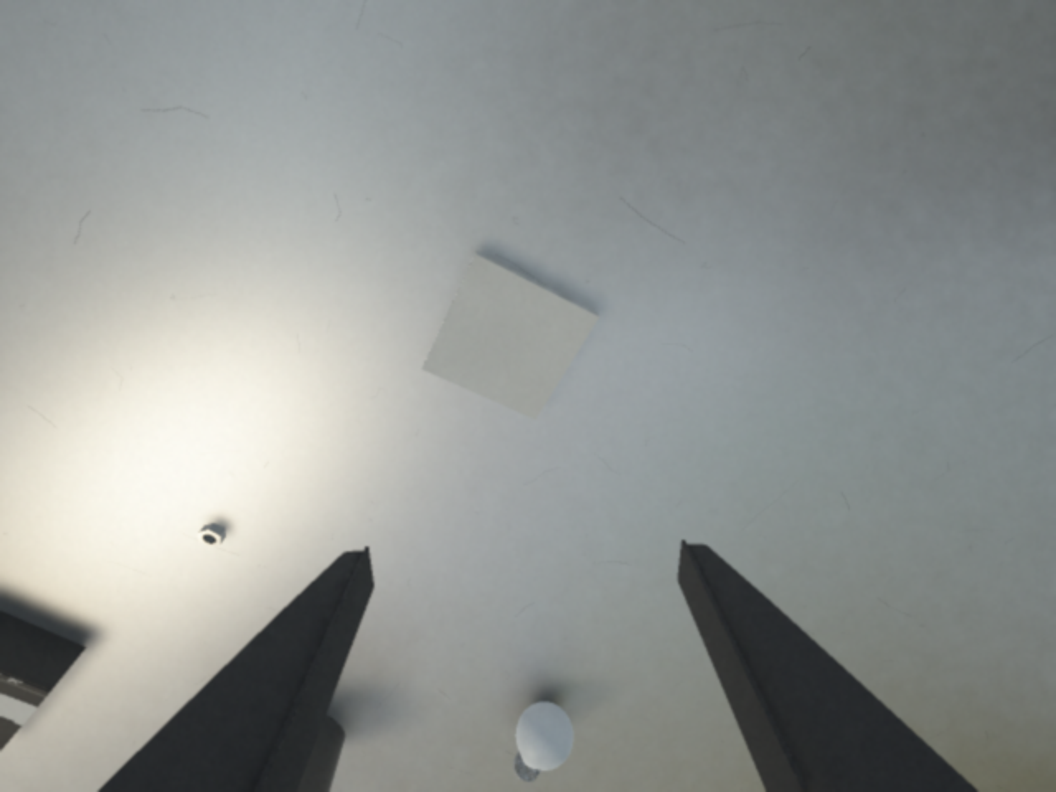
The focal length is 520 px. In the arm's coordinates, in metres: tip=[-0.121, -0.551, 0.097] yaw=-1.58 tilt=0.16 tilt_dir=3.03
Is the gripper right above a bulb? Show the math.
Bulb: at (542, 740)
Spot straight below the gripper: (526, 318)
Error right in the image: about 0.007 m
Error up in the image: about -0.235 m
Image right, in the arm's axes = (cos(yaw), sin(yaw)) = (cos(-1.58), sin(-1.58)) = (-0.009, -1.000)
Image up, in the arm's axes = (-sin(yaw), cos(yaw)) = (1.000, -0.009)
Move = error right * image right + error up * image up = 0.007 * (-0.009, -1.000) + (-0.235) * (1.000, -0.009) = (-0.235, -0.005) m
New position = tip + move = (-0.121, -0.551) + (-0.235, -0.005) = (-0.356, -0.556) m
Length of the move = sqrt((-0.235)^2 + (-0.005)^2) = 0.235 m
Lined up (within 0.02 m)? 0.235 >= 0.02, so no
